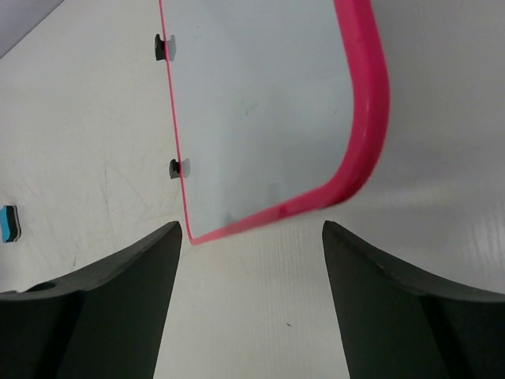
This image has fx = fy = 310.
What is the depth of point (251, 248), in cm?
30.4
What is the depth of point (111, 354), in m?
0.080
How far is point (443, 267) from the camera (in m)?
0.215
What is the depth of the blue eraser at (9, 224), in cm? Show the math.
True span ≈ 7.4 cm
Opposite edges: (7, 205), (12, 242)
Apparent span = √((12 - 7)² + (242 - 205)²) = 37 px
Distance = focal length · true span / apparent span = 310 · 7.4 / 37 = 62.0 cm
